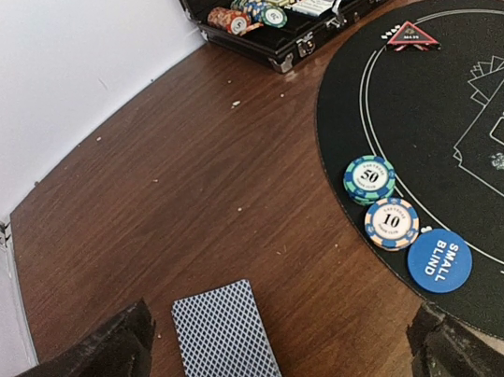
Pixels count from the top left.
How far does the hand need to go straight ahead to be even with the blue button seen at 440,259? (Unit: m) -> Around 0.087 metres forward.
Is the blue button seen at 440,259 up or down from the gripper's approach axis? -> Move down.
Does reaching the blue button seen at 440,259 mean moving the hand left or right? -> Going by the photo, right.
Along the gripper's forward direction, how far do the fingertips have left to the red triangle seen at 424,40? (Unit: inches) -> The red triangle seen at 424,40: 11.9 inches.
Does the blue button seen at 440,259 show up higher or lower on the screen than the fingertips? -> In the photo, the blue button seen at 440,259 appears higher than the fingertips.
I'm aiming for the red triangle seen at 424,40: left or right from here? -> The answer is right.
